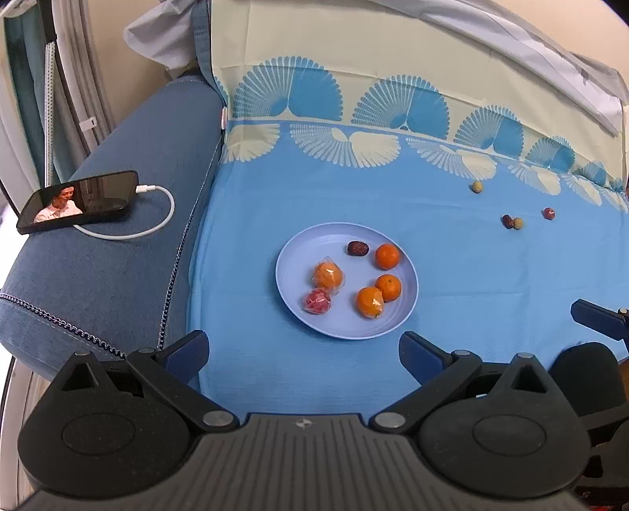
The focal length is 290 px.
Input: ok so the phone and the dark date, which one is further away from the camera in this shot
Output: dark date
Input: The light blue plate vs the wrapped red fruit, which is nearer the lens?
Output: wrapped red fruit
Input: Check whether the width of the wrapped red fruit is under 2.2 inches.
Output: yes
